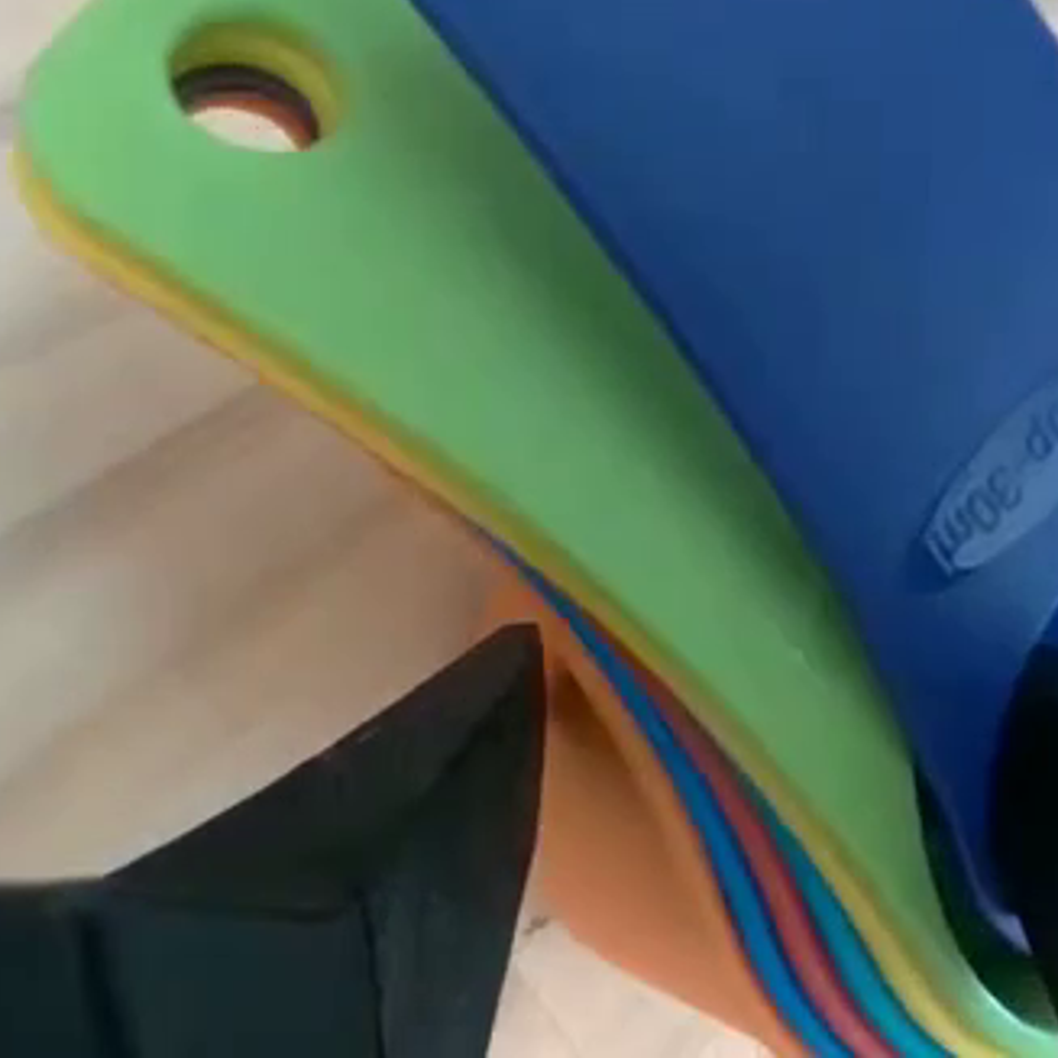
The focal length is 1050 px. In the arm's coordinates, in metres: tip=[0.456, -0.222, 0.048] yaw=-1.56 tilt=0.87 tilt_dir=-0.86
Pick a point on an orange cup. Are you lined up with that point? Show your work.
Orange cup: at (674, 862)
Spot straight below the gripper: (513, 650)
Error right in the image ≈ -0.011 m, after correcting for the viewing angle (in raw pixels, the point is right of the landing spot)
Error up in the image ≈ -0.019 m
Image right, in the arm's axes = (cos(yaw), sin(yaw)) = (cos(-1.56), sin(-1.56)) = (0.011, -1.000)
Image up, in the arm's axes = (-sin(yaw), cos(yaw)) = (1.000, 0.011)
Move = error right · image right + error up · image up = -0.011 · (0.011, -1.000) + (-0.019) · (1.000, 0.011) = (-0.019, 0.011) m
Goal = tip + move = (0.456, -0.222) + (-0.019, 0.011) = (0.437, -0.211) m
Distance to move = √((-0.019)² + 0.011²) = 0.022 m
Lined up (within 0.02 m)? 0.022 ≥ 0.02, so no
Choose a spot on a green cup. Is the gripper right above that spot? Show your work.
Green cup: at (338, 202)
Spot straight below the gripper: (513, 650)
Error right in the image ≈ -0.056 m
Error up in the image ≈ 0.029 m
Image right, in the arm's axes = (cos(yaw), sin(yaw)) = (cos(-1.56), sin(-1.56)) = (0.011, -1.000)
Image up, in the arm's axes = (-sin(yaw), cos(yaw)) = (1.000, 0.011)
Move = error right · image right + error up · image up = -0.056 · (0.011, -1.000) + 0.029 · (1.000, 0.011) = (0.028, 0.056) m
Goal = tip + move = (0.456, -0.222) + (0.028, 0.056) = (0.484, -0.166) m
Distance to move = √(0.028² + 0.056²) = 0.063 m
Lined up (within 0.02 m)? 0.063 ≥ 0.02, so no
